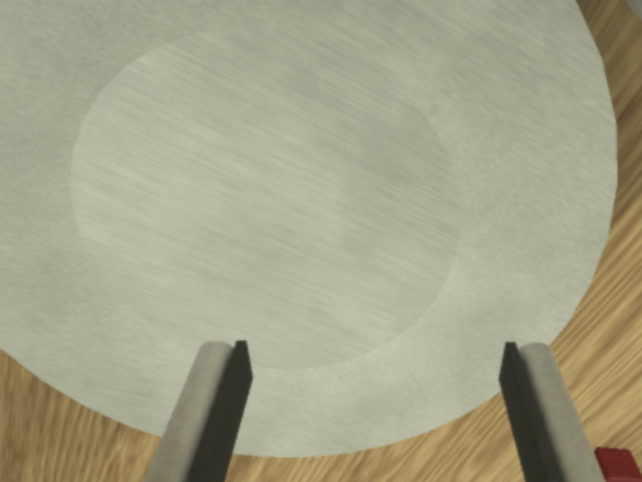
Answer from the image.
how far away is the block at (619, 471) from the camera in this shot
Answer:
About 10.2 in.
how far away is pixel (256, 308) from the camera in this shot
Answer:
About 9.0 in.
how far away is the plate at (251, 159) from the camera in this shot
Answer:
About 7.6 in.
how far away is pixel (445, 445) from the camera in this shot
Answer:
About 11.0 in.
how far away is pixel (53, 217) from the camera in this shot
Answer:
About 8.2 in.
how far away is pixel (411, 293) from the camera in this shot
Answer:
About 8.7 in.
